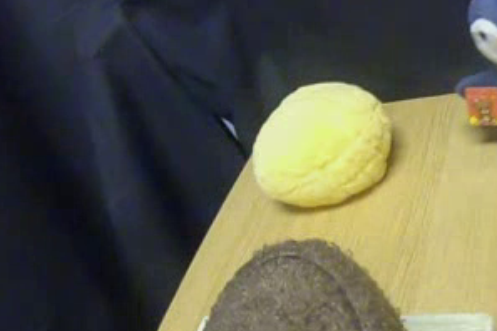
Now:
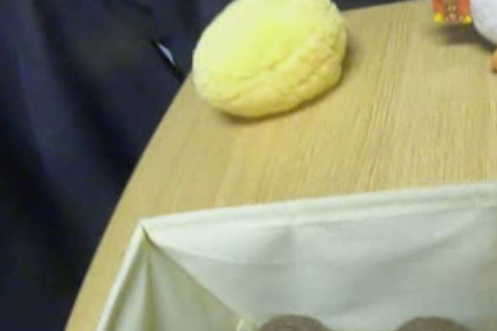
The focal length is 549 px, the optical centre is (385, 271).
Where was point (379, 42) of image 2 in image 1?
[421, 138]
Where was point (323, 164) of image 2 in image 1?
[367, 256]
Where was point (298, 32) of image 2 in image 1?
[346, 134]
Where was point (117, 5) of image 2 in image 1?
[183, 79]
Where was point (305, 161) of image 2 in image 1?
[351, 252]
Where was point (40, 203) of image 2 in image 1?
[110, 268]
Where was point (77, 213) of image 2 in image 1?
[144, 282]
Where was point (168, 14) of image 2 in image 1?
[230, 90]
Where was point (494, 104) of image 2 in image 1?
out of view
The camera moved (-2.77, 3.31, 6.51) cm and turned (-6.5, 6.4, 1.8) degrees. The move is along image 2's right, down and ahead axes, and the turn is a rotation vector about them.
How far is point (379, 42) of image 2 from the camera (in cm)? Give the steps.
In image 1: (421, 138)
Lens distortion: too large to triangulate
Estimated depth ≈ 58.2 cm
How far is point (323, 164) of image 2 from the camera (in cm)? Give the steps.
In image 1: (367, 256)
Lens distortion: too large to triangulate
Estimated depth ≈ 50.3 cm
